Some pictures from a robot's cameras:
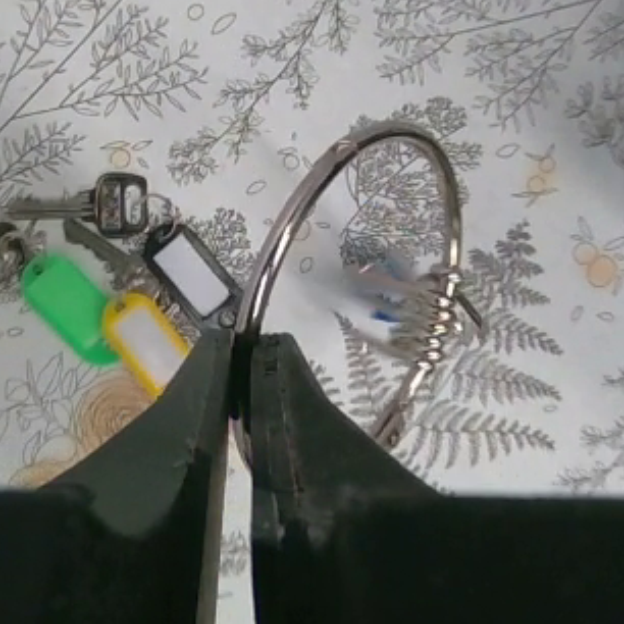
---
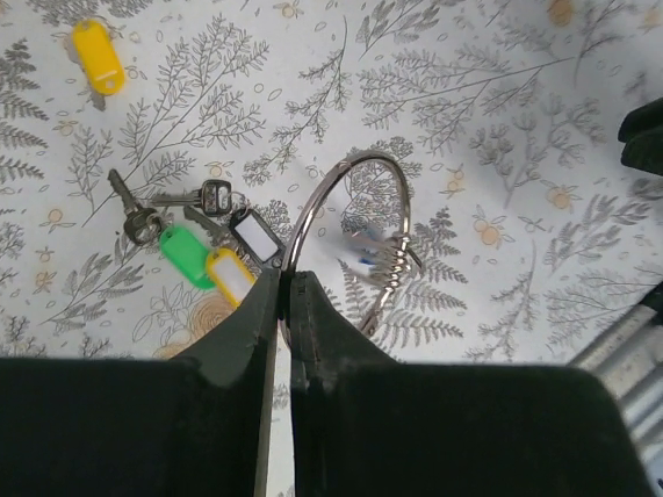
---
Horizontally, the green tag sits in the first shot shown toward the left.
